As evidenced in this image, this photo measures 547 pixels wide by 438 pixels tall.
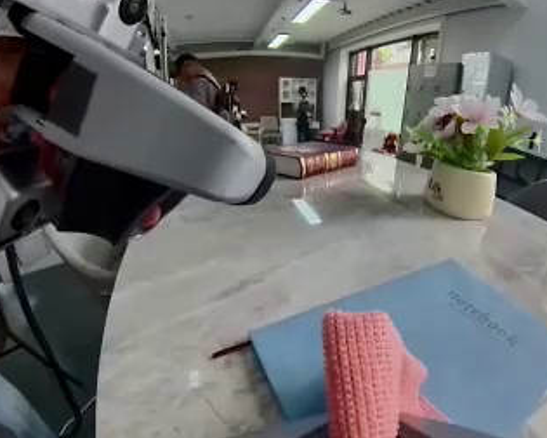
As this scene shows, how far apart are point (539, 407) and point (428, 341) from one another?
8.7 centimetres

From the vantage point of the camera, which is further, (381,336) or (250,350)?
(250,350)

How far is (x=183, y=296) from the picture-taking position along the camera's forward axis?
24.1cm

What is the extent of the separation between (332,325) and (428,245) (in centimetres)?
25.5

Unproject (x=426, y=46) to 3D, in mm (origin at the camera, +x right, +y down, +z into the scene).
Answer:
(2166, -2961, 3557)

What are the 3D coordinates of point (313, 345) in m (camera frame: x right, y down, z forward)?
(0.023, 0.082, 0.159)

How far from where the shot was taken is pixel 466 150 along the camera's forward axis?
1.083 ft

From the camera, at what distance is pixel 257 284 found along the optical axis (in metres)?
0.243

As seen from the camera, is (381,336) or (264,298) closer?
(381,336)

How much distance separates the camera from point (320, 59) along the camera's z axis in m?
5.901

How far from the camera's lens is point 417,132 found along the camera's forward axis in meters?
0.383

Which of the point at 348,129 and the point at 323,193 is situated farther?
the point at 348,129

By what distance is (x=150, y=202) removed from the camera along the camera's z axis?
4.86 inches

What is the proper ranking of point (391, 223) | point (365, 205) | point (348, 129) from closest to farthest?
point (391, 223) → point (365, 205) → point (348, 129)

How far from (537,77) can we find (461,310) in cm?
335.2

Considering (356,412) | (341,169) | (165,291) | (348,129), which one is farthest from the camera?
(348,129)

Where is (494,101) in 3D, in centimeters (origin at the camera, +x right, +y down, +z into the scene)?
(27.1, -17.7, 26.4)

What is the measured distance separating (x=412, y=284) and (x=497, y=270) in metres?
0.123

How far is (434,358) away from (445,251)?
17.8cm

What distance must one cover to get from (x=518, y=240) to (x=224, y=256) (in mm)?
402

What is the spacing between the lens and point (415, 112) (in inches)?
131.89

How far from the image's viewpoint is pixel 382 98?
468.2cm

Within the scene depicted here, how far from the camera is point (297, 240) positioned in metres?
0.314
